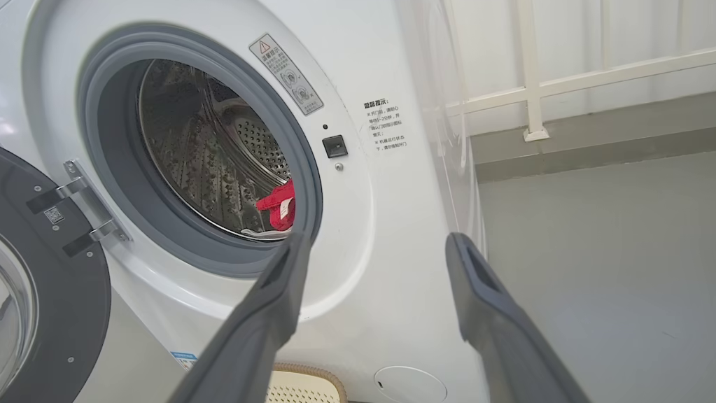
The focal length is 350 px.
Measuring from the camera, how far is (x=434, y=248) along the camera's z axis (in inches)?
13.21

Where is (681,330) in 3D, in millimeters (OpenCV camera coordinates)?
(485, 195, 490)

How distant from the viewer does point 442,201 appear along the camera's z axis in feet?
1.025

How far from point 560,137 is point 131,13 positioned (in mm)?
1013

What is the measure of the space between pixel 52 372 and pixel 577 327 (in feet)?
2.483

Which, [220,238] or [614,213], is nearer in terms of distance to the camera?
[220,238]

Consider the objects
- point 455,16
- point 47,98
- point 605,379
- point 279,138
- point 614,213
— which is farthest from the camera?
point 455,16

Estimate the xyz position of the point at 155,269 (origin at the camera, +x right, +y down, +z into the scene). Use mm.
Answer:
(-305, 103, 523)

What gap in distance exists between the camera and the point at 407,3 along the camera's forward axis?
253 mm

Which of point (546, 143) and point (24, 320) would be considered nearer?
point (24, 320)

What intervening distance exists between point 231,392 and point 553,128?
1140mm

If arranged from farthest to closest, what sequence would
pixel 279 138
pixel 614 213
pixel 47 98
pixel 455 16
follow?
pixel 455 16, pixel 614 213, pixel 47 98, pixel 279 138

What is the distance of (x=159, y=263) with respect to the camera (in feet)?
1.685

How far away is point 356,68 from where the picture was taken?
26.6 cm

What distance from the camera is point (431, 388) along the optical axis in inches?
18.20

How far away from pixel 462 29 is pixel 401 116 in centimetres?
77.0

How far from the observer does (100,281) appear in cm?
47.6

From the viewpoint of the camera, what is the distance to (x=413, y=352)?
0.432m

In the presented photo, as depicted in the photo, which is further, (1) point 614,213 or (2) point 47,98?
(1) point 614,213

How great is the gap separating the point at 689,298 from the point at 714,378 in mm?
147

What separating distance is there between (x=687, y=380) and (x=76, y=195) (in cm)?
84.7

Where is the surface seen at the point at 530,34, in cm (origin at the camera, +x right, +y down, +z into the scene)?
(43.7, -42.3, 83.0)

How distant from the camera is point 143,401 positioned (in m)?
0.716
